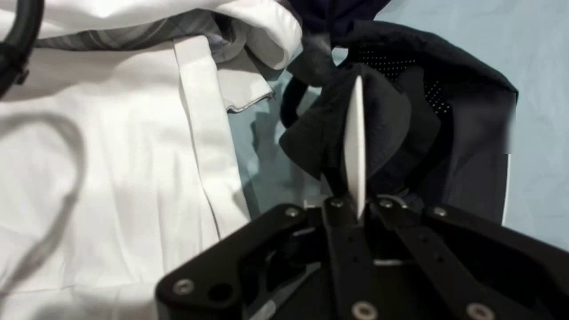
From the camera's point of view, which is nearer: the spot at pixel 66,255 or the spot at pixel 495,54? Tell me briefly. The spot at pixel 66,255, I think.
From the camera's point of view, which is nearer: the spot at pixel 13,294 or the spot at pixel 499,298? Tell me briefly. The spot at pixel 499,298, I think.
Give me the range from the camera to the spot at pixel 133,170. Round it. Tell me briefly. Maybe 11 inches.
